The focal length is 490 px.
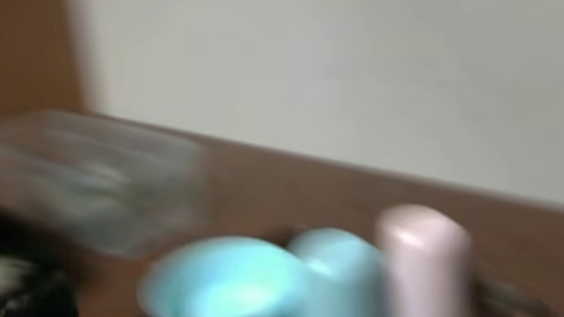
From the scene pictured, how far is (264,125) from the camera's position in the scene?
33.66 inches

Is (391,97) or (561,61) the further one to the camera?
(391,97)

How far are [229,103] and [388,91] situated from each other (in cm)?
32.4

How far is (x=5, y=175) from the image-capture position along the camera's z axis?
0.689 meters

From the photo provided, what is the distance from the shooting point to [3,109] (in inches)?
38.59

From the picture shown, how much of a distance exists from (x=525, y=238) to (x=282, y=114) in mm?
429

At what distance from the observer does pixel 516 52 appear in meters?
0.557

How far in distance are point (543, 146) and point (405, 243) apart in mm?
296

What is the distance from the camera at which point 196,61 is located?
0.918m

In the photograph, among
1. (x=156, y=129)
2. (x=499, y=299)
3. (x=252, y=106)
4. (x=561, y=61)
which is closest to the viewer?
(x=499, y=299)

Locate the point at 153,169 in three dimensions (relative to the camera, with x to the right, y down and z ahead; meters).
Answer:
(-0.166, 0.013, 0.666)

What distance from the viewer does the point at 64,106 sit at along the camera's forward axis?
1.073 m

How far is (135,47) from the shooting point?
1.024m

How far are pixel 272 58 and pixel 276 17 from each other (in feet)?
0.220

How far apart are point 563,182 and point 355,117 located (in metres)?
0.296

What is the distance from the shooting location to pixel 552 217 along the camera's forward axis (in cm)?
56.3

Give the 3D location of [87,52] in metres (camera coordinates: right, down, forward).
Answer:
(-0.417, -0.230, 1.089)

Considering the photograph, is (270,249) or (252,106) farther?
(252,106)

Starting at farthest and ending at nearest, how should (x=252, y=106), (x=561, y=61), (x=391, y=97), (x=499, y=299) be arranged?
(x=252, y=106)
(x=391, y=97)
(x=561, y=61)
(x=499, y=299)

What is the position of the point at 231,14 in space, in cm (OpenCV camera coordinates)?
(-8.4, -24.3, 82.7)

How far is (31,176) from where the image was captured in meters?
0.638

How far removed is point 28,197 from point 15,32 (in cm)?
45.7

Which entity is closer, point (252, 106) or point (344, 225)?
point (344, 225)
